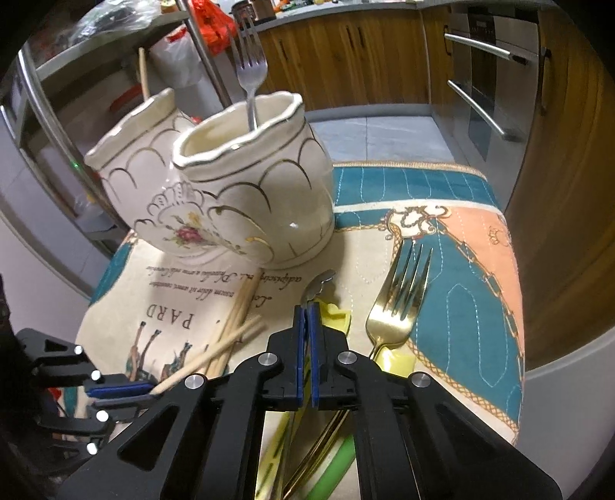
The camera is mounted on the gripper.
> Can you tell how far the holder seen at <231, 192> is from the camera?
106 millimeters.
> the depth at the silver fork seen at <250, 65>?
122 millimeters.
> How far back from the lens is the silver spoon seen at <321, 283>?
153 millimeters.
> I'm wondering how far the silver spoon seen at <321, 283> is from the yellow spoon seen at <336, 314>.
25 millimeters.
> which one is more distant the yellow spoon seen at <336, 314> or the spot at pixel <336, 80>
The spot at pixel <336, 80>.
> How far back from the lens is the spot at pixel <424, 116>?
1201 millimeters.
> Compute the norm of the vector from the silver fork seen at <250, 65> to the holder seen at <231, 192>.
103 millimeters.
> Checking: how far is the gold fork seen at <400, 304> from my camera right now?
129 millimeters.
